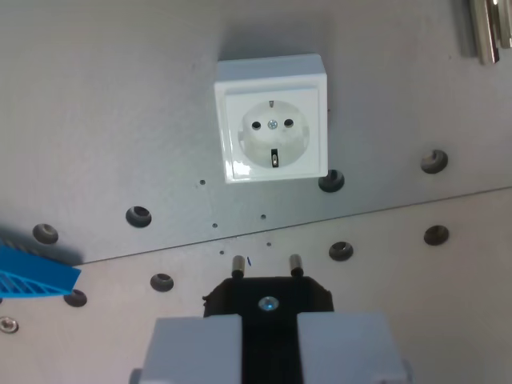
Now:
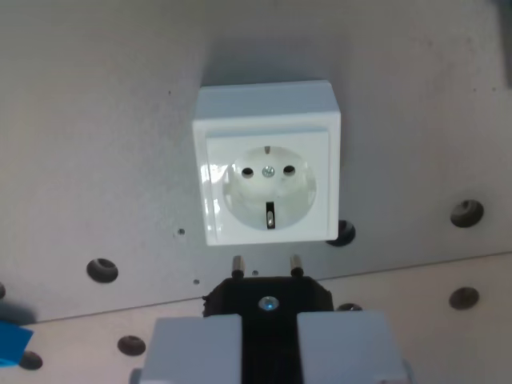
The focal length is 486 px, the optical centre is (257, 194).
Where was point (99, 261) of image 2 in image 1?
[136, 208]
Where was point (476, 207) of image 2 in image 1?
[442, 156]
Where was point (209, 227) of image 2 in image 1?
[227, 166]
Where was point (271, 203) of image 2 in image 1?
[275, 150]
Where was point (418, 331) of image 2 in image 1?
[399, 266]
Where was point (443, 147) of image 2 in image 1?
[412, 106]
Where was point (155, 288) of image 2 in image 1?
[181, 231]
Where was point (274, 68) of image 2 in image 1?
[275, 44]
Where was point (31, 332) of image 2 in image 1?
[79, 271]
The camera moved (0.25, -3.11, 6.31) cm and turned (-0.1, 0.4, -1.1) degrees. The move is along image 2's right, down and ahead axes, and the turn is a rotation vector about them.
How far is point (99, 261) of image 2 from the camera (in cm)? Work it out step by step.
In image 1: (136, 208)
Lens distortion: small
Corrected for the turn = (136, 208) rotated by (0.1, -0.4, 1.1) degrees = (132, 205)
Disparity in y = 205 - 261 = -56 px
Pixels from centre = 205 - 194 = 11 px
Depth = (focal length × move down - pixels from centre × move ahead) / disparity = (486 × (-3.11) - 11 × 6.31) / (-56) = (-1511.46 - 69.41) / (-56) = -1580.87 / (-56) = 28.2 cm
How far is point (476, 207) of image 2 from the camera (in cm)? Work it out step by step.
In image 1: (442, 156)
Lens distortion: small
Corrected for the turn = (442, 156) rotated by (0.1, -0.4, 1.1) degrees = (439, 159)
Disparity in y = 159 - 207 = -48 px
Pixels from centre = 159 - 194 = -35 px
Depth = (focal length × move down - pixels from centre × move ahead) / disparity = (486 × (-3.11) - (-35) × 6.31) / (-48) = (-1511.46 - (-220.85)) / (-48) = -1290.61 / (-48) = 26.9 cm
